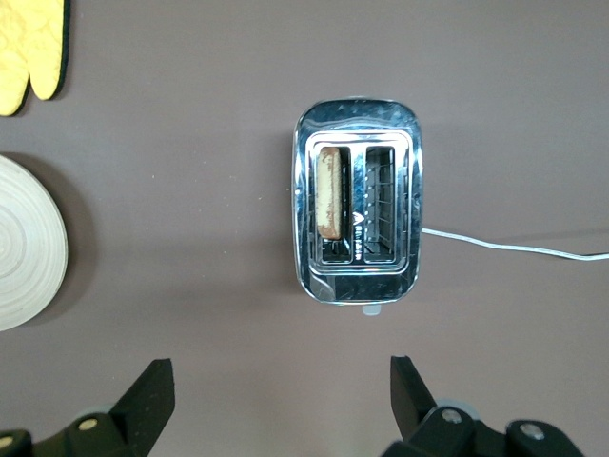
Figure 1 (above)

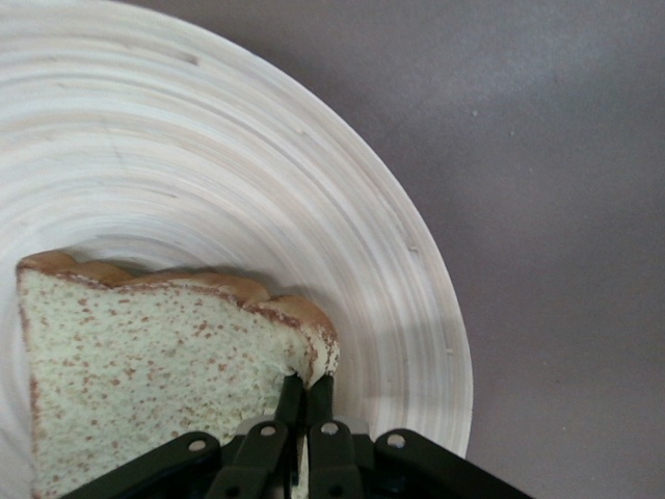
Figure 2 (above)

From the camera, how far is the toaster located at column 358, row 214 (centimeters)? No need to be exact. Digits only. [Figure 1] 44
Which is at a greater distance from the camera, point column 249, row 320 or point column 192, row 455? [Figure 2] point column 249, row 320
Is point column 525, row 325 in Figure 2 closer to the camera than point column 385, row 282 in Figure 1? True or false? True
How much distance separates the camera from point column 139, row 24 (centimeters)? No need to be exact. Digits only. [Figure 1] 58
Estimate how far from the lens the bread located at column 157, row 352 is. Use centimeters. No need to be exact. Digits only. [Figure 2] 16
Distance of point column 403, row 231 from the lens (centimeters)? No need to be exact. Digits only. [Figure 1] 44
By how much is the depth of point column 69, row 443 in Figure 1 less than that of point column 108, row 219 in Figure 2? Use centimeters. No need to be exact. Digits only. 7
